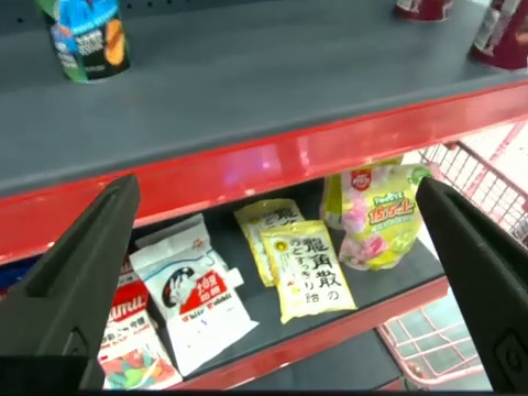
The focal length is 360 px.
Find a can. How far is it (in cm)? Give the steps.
Location: (84, 22)
Edges: (52, 43), (122, 27)
Size in the image = sqrt((122 - 52)^2 + (43 - 27)^2) = 72 px
True size: about 6.1 cm
Distance from the camera = focal length * true size / size in the image = 360 * 6.1 / 72 = 30.5 cm
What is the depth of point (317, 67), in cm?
34.1
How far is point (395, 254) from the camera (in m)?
0.651
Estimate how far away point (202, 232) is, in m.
0.654
